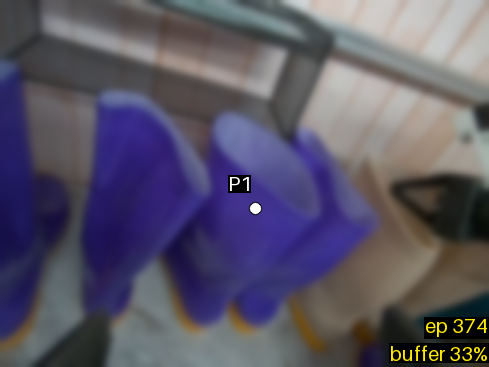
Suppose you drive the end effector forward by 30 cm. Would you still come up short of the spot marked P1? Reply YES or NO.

NO

